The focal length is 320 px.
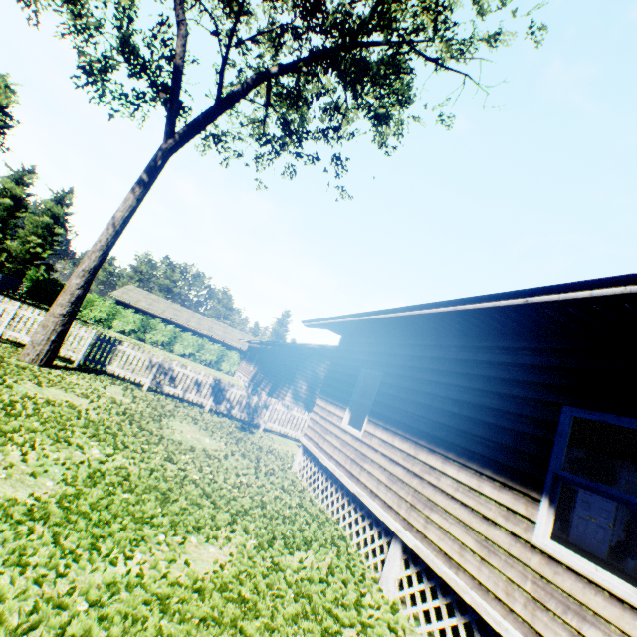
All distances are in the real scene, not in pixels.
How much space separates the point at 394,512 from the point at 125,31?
51.7 ft

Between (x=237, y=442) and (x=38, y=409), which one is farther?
(x=237, y=442)

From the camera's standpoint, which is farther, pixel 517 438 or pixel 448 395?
pixel 448 395

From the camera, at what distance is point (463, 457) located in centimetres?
480

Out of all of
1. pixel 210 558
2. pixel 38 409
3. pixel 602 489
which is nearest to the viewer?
pixel 602 489

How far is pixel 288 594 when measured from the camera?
13.4ft

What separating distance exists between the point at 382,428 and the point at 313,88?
19198mm

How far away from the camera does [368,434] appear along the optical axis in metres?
7.08

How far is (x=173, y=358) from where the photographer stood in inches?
1206

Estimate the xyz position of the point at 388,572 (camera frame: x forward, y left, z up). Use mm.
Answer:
(5094, -1122, -4067)

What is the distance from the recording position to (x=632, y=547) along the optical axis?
980 cm

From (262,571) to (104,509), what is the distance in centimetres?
226

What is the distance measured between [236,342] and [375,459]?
36905 mm

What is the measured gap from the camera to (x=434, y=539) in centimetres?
465

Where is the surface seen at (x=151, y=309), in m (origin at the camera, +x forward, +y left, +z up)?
(37.59, 19.68, 1.12)

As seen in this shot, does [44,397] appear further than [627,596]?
Yes

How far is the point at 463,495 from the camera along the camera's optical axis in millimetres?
4551

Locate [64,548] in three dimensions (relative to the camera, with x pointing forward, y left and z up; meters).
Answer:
(3.33, 2.66, -2.41)

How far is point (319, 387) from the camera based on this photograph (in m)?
19.1

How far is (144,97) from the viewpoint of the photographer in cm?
1261

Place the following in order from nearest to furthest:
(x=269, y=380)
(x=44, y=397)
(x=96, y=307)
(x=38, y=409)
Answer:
1. (x=38, y=409)
2. (x=44, y=397)
3. (x=269, y=380)
4. (x=96, y=307)

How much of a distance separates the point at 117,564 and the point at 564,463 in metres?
14.9

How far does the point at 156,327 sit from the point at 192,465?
32252 millimetres
